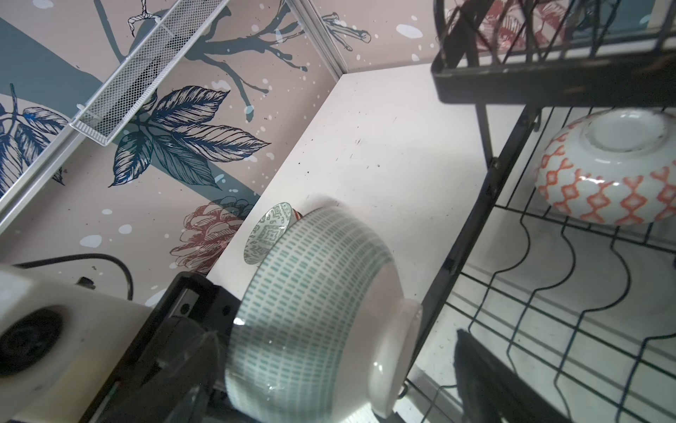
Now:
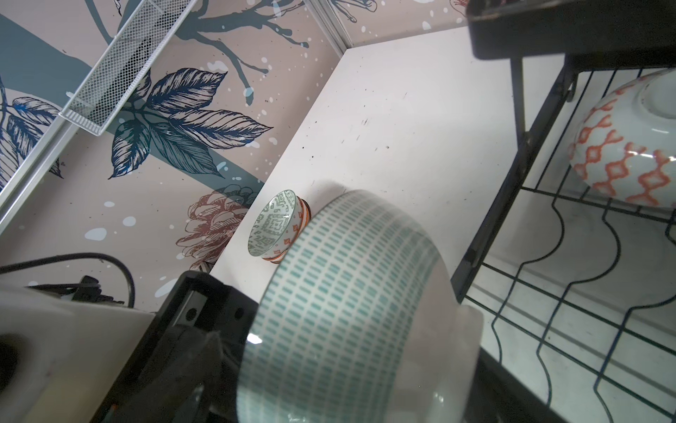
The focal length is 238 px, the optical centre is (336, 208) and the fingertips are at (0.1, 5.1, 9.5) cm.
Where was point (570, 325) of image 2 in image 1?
[536, 328]
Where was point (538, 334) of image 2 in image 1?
[508, 336]
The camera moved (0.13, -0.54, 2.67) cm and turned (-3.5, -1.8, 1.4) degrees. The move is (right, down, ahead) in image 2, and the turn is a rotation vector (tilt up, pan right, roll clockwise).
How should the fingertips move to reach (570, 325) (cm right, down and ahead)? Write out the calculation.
In image 1: (536, 328)
Lens distortion: small
With the camera's turn undone = (536, 328) rotated by (3.5, 1.8, -1.4) degrees = (546, 308)
Parallax in x = 546 - 570 = -24 px
Pixels from centre = 546 - 336 = 210 px
Depth = (focal length × move right - pixels from centre × move ahead) / parallax = (238 × 0.13 - 210 × 2.67) / (-24) = (30.94 - 560.7) / (-24) = -529.76 / (-24) = 22.1 cm
Right of the camera ≈ 21.9 cm
Down from the camera ≈ 10.2 cm
From the fingertips = (right, down, depth) - fingertips = (21.9, 10.2, 22.1) - (0.1, 5.1, 9.5) = (21.8, 5.1, 12.6) cm
Would the fingertips close on that exact spot? no
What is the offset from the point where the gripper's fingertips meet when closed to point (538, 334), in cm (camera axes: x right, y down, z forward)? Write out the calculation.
In image 1: (508, 336)
Lens distortion: small
With the camera's turn undone = (508, 336) rotated by (3.5, 1.8, -1.4) degrees = (517, 316)
Parallax in x = 517 - 538 = -21 px
Pixels from centre = 517 - 336 = 181 px
Depth = (focal length × move right - pixels from centre × move ahead) / parallax = (238 × 0.13 - 181 × 2.67) / (-21) = (30.94 - 483.27) / (-21) = -452.33 / (-21) = 21.5 cm
Right of the camera ≈ 18.4 cm
Down from the camera ≈ 10.7 cm
From the fingertips = (right, down, depth) - fingertips = (18.4, 10.7, 21.5) - (0.1, 5.1, 9.5) = (18.3, 5.6, 12.0) cm
Would the fingertips close on that exact spot? no
